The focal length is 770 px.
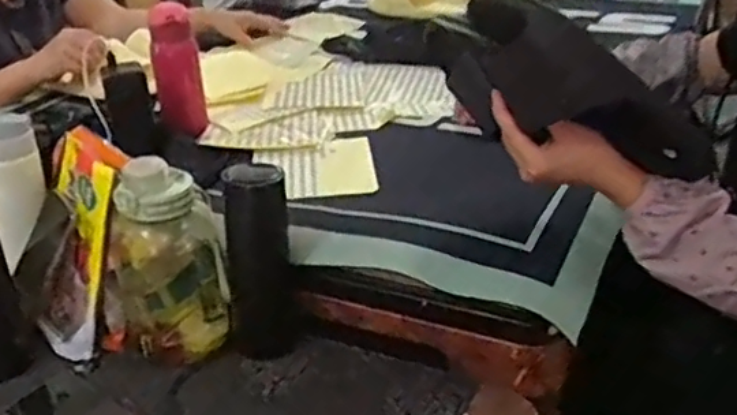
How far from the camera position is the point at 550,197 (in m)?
0.779

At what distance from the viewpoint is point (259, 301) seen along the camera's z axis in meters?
0.850

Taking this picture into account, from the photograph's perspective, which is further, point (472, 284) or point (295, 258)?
point (295, 258)

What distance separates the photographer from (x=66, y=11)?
152.1 cm

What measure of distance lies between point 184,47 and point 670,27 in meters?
0.869

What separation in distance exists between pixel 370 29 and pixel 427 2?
0.208 meters

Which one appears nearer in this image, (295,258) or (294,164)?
(295,258)

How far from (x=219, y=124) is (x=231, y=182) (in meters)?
0.379

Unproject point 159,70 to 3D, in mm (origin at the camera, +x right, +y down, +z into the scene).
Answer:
(-296, -194, 1084)

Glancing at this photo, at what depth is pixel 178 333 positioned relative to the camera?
81.5 centimetres

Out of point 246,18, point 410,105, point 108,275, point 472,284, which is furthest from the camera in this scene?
point 246,18

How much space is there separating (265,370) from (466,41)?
39.1 centimetres

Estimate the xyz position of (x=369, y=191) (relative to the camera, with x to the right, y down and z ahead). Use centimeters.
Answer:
(0.1, -1.9, 93.6)

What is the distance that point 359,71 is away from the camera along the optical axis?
1313mm

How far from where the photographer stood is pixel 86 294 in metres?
0.808

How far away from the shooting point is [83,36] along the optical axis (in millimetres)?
1209

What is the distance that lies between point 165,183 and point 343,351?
26.0 cm

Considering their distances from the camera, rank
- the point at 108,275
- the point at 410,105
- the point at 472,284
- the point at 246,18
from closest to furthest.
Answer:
1. the point at 472,284
2. the point at 108,275
3. the point at 410,105
4. the point at 246,18

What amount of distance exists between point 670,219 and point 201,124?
67.9cm

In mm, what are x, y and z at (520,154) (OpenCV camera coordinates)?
(148, -51, 748)

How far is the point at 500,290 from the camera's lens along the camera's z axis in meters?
0.728

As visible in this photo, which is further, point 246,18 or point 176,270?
point 246,18

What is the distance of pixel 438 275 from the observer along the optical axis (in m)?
0.758
